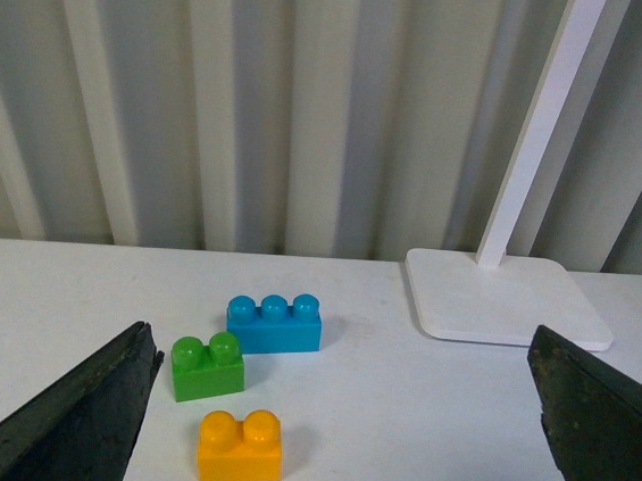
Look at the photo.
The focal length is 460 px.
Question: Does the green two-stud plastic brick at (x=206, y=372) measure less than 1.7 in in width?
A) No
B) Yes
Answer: A

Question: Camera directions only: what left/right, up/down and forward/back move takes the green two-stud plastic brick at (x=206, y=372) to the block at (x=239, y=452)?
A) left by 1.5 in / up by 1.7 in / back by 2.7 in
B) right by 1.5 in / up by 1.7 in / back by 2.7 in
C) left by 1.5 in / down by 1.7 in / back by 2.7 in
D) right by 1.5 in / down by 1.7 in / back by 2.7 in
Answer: D

